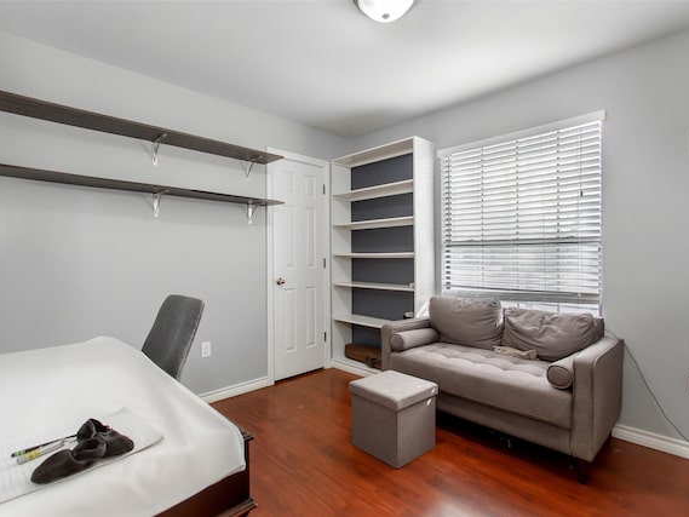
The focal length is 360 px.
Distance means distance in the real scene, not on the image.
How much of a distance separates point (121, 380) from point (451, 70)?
2.68 metres

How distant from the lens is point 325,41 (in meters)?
2.24

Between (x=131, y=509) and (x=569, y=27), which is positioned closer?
(x=131, y=509)

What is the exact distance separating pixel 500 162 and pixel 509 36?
977mm

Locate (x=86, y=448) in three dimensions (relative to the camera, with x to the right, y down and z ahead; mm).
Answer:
(-552, 407, 781)

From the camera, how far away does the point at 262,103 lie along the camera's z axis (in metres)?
3.16

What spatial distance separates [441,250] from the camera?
3.31 meters

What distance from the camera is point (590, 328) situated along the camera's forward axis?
231 cm

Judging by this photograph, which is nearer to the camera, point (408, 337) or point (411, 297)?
point (408, 337)

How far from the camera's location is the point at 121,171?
2.54 meters

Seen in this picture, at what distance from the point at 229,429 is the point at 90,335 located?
2030mm

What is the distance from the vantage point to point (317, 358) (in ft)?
12.5

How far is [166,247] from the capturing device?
9.04ft

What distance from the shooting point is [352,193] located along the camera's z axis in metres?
3.74

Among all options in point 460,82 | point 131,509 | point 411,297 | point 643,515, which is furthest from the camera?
point 411,297

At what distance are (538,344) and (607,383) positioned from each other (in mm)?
479

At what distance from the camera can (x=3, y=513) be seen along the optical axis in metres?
0.62

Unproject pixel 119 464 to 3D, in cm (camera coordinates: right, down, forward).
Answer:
(-48, 43, 77)

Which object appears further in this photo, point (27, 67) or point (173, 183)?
point (173, 183)

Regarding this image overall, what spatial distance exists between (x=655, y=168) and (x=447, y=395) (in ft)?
6.34

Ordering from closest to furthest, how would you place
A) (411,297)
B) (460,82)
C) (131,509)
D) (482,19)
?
(131,509), (482,19), (460,82), (411,297)

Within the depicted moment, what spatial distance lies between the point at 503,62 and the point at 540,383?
2073 millimetres

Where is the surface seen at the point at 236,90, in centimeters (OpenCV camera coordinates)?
(-86, -134, 290)
